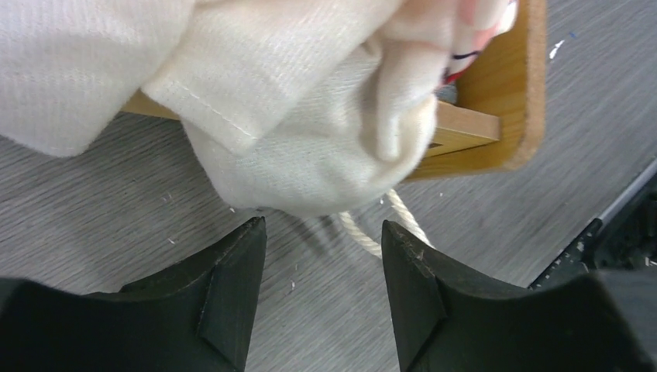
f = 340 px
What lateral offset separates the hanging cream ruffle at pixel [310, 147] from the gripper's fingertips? left 3 mm
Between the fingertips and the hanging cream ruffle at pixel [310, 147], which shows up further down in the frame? the fingertips
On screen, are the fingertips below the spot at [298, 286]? no
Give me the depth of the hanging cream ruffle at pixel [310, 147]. roughly 107 mm
